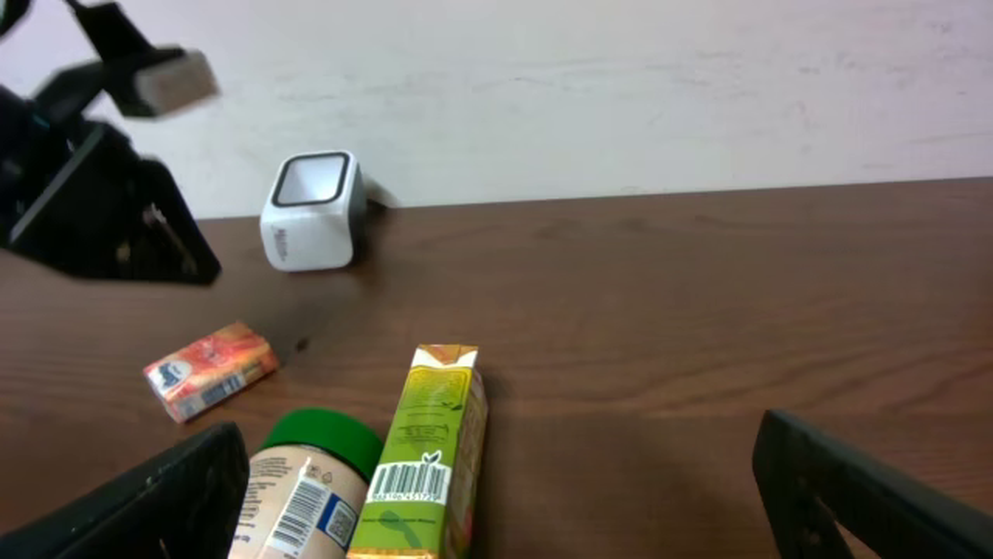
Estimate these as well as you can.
(1) Viewing the camera frame through a mirror by mistake, on which side of the gripper would the jar at pixel (315,460) seem to be, right or left?
Solution: right
(2) Gripper's leading side when heading for the jar at pixel (315,460), camera view: right or left?
Solution: left
